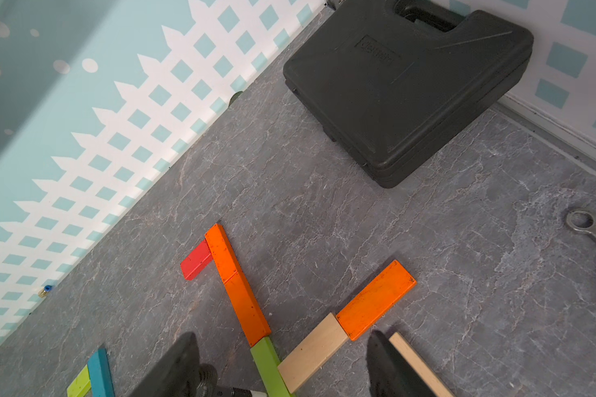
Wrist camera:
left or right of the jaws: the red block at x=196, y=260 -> Going by the photo, left.
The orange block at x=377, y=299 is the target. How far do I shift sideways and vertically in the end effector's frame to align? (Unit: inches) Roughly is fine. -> You'd move 4 in to the right and 5 in down.
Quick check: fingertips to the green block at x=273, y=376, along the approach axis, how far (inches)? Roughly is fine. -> About 5 in, forward only.
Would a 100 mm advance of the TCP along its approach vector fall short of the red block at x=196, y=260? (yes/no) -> yes
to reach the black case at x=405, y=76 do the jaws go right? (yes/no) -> yes
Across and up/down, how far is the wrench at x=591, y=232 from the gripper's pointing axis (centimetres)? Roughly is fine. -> To center the wrench at x=591, y=232 on the tool axis, the gripper moves 26 cm to the right and 4 cm down.
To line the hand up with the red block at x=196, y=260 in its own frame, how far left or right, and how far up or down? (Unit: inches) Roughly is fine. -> Aligning the claw with the red block at x=196, y=260 in the end effector's frame takes 6 in to the left and 7 in down.
